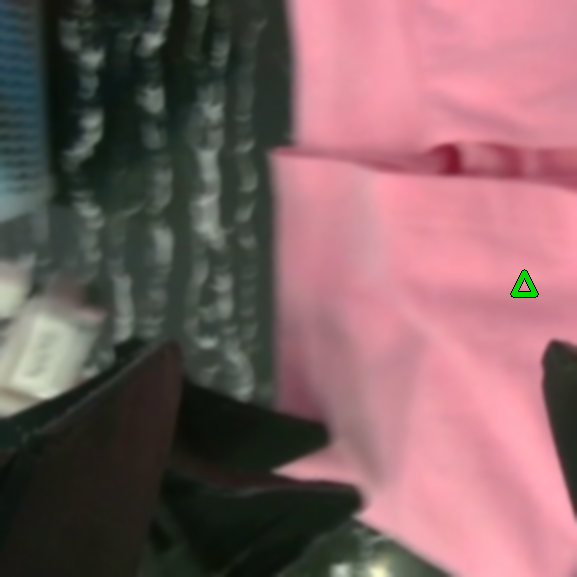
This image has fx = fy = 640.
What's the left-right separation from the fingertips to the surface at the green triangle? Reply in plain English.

The lateral offset of the surface at the green triangle from the gripper fingertips is 2.6 inches right.

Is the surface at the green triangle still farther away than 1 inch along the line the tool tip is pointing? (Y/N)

Y.

